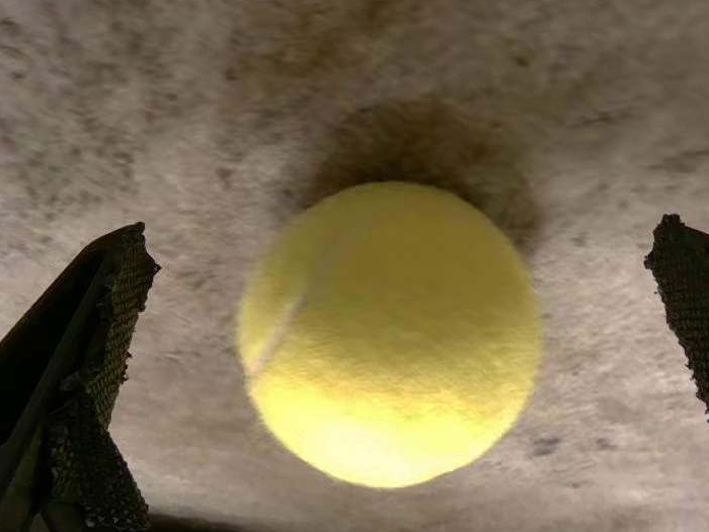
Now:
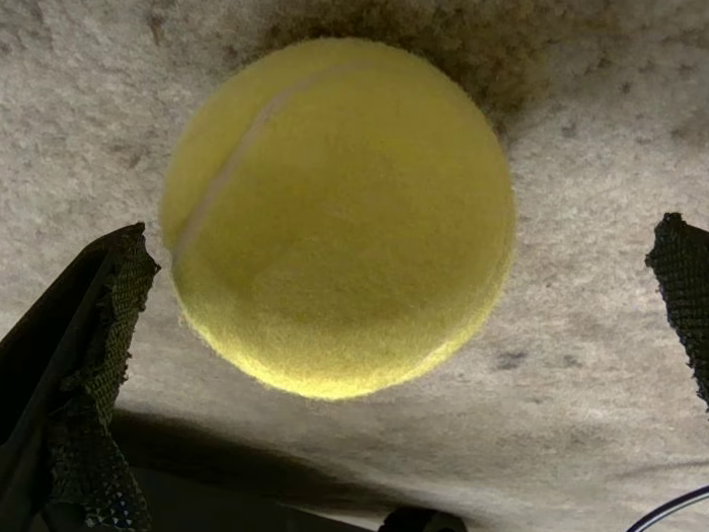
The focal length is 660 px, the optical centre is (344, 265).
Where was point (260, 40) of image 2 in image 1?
[312, 183]
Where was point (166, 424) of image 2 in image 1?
[209, 528]
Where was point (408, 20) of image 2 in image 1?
[436, 164]
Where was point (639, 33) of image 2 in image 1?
[627, 164]
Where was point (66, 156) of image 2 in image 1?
hidden
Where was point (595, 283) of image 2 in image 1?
[617, 369]
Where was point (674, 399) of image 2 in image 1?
[708, 477]
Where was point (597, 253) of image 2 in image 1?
[615, 342]
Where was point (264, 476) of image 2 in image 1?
out of view
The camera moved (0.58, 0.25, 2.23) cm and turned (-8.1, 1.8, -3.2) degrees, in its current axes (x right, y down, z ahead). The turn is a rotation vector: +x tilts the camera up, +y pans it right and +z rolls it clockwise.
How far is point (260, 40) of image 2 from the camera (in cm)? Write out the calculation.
In image 1: (312, 183)
Lens distortion: small
With the camera's turn undone = (312, 183) rotated by (8.1, -1.8, 3.2) degrees = (297, 83)
Disparity in y = 83 - 40 = 43 px
Pixels from centre = 83 - 265 = -182 px
Depth = (focal length · move down - pixels from centre · move ahead) / disparity = (660 · 0.25 - (-182) · 2.23) / 43 = (165 - (-405.86)) / 43 = 570.86 / 43 = 13.3 cm
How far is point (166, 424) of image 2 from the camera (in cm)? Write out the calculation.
In image 1: (209, 528)
Lens distortion: small
With the camera's turn undone = (209, 528) rotated by (8.1, -1.8, 3.2) degrees = (182, 418)
Disparity in x = 182 - 166 = 16 px
Pixels from centre = 182 - 344 = -162 px
Depth = (focal length · move right - pixels from centre · move ahead) / disparity = (660 · 0.58 - (-162) · 2.23) / 16 = (382.8 - (-361.26)) / 16 = 744.06 / 16 = 46.5 cm
